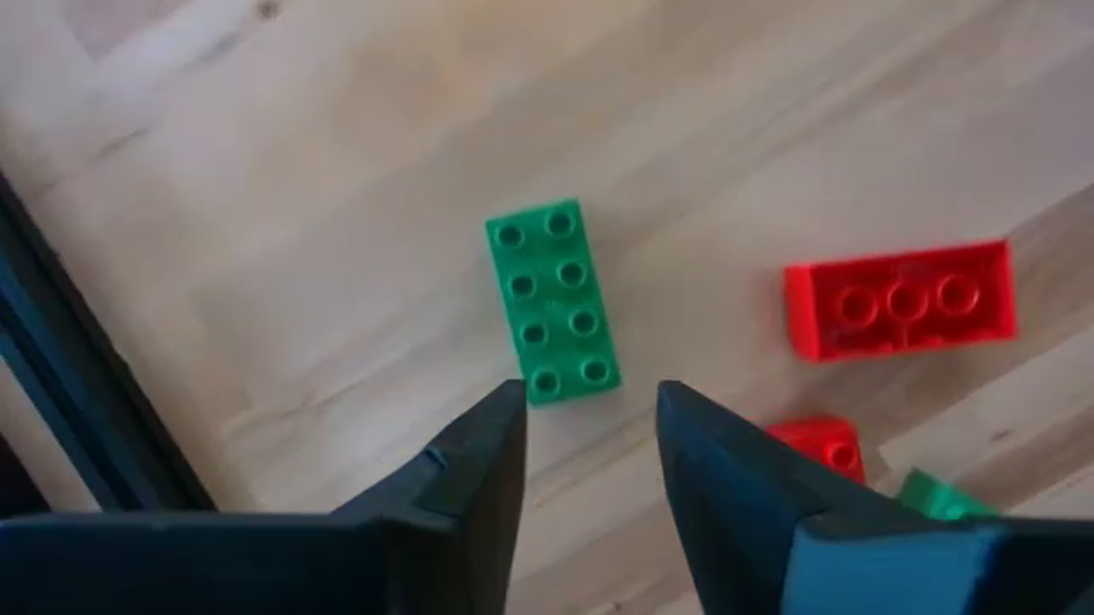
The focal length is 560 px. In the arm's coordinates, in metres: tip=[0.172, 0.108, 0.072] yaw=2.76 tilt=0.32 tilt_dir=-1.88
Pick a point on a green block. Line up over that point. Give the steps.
Green block: at (549, 287)
Where the gripper would land: (589, 365)
Gap right in the picture: about -0.012 m
Gap up in the picture: about 0.025 m
Picture right, in the arm's axes = (cos(yaw), sin(yaw)) = (cos(2.76), sin(2.76)) = (-0.928, 0.372)
Picture up, in the arm's axes = (-sin(yaw), cos(yaw)) = (-0.372, -0.928)
Move = gap right * picture right + gap up * picture up = -0.012 * (-0.928, 0.372) + 0.025 * (-0.372, -0.928) = (0.002, -0.028) m
Target = tip + move = (0.172, 0.108) + (0.002, -0.028) = (0.174, 0.080) m
Distance to move = sqrt(0.002^2 + (-0.028)^2) = 0.028 m
Lined up before the move (within 0.02 m)? 0.028 >= 0.02, so no
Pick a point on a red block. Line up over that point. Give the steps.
Red block: at (876, 306)
Where the gripper would land: (589, 365)
Gap right in the picture: about 0.090 m
Gap up in the picture: about 0.019 m
Picture right, in the arm's axes = (cos(yaw), sin(yaw)) = (cos(2.76), sin(2.76)) = (-0.928, 0.372)
Picture up, in the arm's axes = (-sin(yaw), cos(yaw)) = (-0.372, -0.928)
Move = gap right * picture right + gap up * picture up = 0.090 * (-0.928, 0.372) + 0.019 * (-0.372, -0.928) = (-0.091, 0.016) m
Target = tip + move = (0.172, 0.108) + (-0.091, 0.016) = (0.081, 0.124) m
Distance to move = sqrt((-0.091)^2 + 0.016^2) = 0.092 m
Lined up before the move (within 0.02 m)? 0.092 >= 0.02, so no
